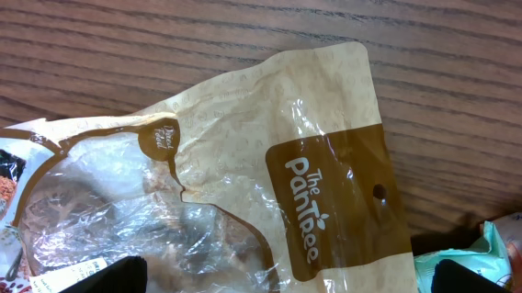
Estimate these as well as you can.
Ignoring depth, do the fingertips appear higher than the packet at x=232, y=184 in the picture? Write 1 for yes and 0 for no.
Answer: 0
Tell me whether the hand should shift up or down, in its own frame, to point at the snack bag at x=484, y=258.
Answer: Down
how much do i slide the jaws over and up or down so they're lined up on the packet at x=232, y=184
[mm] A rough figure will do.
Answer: Left: 29 millimetres / up: 1 millimetre
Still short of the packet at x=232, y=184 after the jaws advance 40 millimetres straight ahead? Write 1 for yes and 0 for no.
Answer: 1
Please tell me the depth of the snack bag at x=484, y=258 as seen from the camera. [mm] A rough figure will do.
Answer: 149 millimetres
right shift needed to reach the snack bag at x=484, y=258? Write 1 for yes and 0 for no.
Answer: 1
